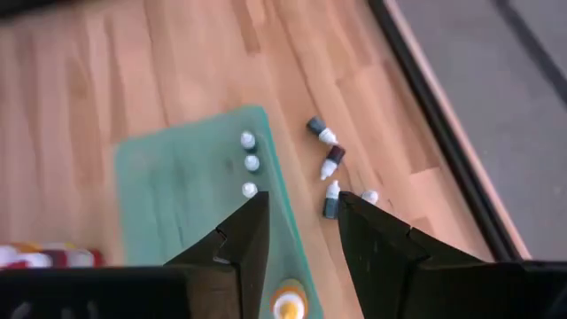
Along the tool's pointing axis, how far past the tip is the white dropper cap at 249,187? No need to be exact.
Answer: approximately 21 centimeters
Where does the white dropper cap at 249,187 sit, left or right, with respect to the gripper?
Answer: left
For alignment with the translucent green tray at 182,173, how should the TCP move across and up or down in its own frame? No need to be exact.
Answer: left 15 centimeters, down 10 centimeters
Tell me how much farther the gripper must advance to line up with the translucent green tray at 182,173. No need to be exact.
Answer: approximately 27 centimeters
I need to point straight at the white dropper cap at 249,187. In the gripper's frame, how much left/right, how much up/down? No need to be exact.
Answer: left 5 centimeters, down 10 centimeters
